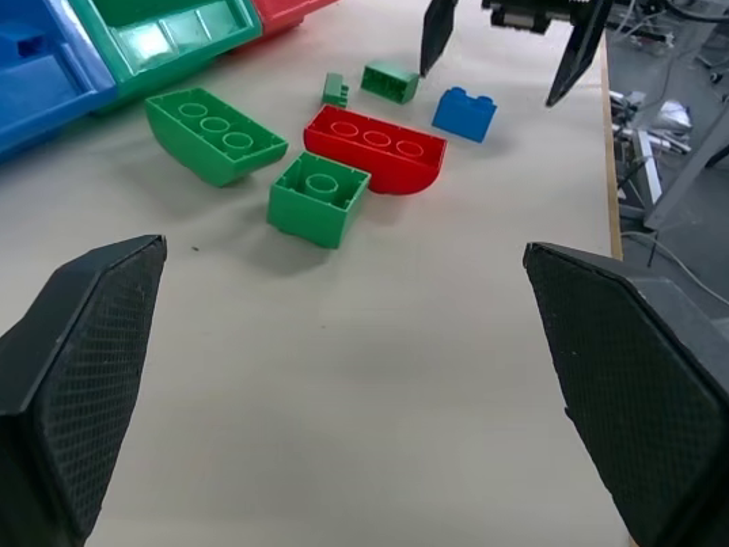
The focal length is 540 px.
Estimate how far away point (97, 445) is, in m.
0.070
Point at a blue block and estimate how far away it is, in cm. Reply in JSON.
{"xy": [464, 116], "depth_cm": 29.4}
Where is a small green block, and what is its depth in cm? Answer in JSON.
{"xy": [215, 140], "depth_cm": 22.5}
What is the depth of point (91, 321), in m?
0.069
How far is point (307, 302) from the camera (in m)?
0.180
